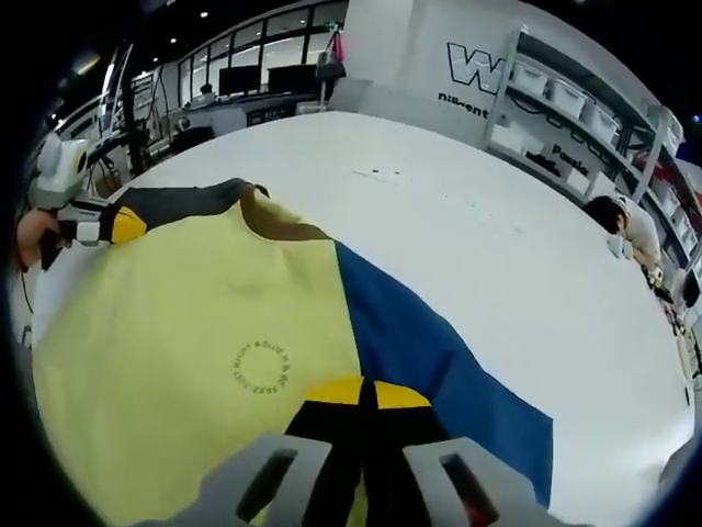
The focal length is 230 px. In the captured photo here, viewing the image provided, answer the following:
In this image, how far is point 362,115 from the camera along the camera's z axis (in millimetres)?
775

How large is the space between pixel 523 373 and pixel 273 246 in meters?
0.214

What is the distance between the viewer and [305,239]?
0.167m

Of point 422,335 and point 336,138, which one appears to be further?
point 336,138

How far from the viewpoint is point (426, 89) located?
5.743ft

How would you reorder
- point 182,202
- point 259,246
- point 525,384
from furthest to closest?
point 182,202 > point 259,246 > point 525,384

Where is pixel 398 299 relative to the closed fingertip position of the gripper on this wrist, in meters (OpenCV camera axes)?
(0.010, -0.040, 0.016)

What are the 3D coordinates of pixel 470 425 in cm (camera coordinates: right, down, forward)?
(5.8, 8.3, 9.9)

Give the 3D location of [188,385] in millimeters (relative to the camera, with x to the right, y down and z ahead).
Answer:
(-106, 67, 97)

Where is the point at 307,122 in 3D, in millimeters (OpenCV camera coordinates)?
(-173, -459, 574)

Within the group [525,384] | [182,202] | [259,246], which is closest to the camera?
[525,384]

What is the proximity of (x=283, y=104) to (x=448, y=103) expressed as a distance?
1691 millimetres

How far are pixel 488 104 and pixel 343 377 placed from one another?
2579 millimetres

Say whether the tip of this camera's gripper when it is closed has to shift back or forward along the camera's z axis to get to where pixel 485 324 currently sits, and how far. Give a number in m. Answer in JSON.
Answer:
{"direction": "forward", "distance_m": 0.032}

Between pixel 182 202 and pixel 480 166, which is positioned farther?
pixel 480 166

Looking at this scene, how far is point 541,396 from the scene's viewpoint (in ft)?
0.386

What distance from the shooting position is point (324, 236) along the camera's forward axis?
0.551 ft

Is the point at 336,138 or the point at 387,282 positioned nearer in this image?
the point at 387,282

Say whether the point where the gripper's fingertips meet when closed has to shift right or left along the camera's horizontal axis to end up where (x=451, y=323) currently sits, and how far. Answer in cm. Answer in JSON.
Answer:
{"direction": "right", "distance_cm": 5.1}

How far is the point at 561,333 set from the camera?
0.161m

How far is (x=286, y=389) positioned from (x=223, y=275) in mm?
101

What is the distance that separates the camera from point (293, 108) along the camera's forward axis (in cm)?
176.4

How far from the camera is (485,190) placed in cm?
36.1

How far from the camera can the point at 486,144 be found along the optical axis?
1397mm

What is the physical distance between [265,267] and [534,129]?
2622 mm

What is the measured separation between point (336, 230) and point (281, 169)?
17.0cm

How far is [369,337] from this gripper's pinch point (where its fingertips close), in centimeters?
2.2
